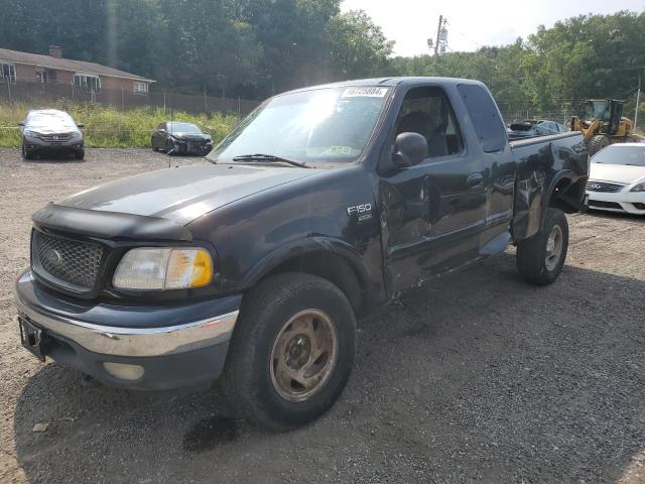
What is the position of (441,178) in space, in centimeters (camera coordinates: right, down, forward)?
(84, -44, 356)

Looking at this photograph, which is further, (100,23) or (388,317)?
(100,23)

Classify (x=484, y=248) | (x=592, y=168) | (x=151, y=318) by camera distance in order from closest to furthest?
(x=151, y=318)
(x=484, y=248)
(x=592, y=168)

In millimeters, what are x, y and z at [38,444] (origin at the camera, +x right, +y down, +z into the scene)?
(-1482, 1055, 2656)

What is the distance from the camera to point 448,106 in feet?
13.1

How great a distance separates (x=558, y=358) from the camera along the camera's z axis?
3.69 meters

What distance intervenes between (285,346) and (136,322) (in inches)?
32.1

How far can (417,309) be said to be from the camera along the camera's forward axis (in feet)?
15.2

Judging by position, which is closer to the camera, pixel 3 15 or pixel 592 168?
pixel 592 168

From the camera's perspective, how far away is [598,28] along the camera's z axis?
200 feet

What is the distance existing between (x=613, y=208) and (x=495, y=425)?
8.06m

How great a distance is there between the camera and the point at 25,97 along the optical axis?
29.1 metres

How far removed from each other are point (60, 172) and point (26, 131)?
364cm

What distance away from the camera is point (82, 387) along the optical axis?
318 cm

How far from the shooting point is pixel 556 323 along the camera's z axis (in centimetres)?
434

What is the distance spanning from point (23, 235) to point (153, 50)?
169 ft

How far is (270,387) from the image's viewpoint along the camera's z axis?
2609 millimetres

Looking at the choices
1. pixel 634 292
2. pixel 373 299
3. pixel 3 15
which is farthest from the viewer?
pixel 3 15

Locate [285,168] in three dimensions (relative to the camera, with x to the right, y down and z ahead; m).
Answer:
(-0.23, -0.45, 3.15)

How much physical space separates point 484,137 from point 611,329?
1.91 meters

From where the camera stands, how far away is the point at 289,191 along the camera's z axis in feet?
8.93

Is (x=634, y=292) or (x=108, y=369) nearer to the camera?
(x=108, y=369)

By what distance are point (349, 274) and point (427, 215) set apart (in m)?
0.78
